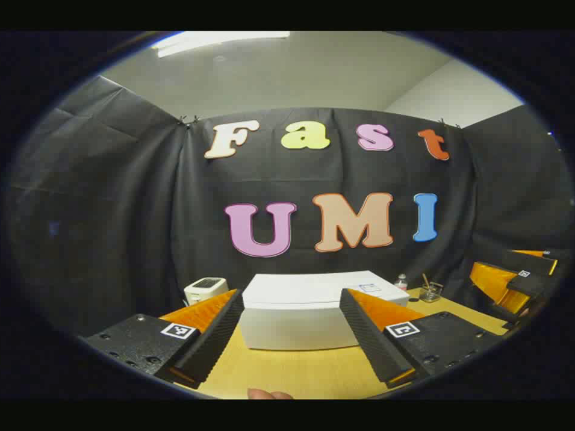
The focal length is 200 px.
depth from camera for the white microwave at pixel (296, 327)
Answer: about 34.7 centimetres
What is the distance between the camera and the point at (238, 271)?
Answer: about 76.1 centimetres
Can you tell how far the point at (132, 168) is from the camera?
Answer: about 58.3 centimetres
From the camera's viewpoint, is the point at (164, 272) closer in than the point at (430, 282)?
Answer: no
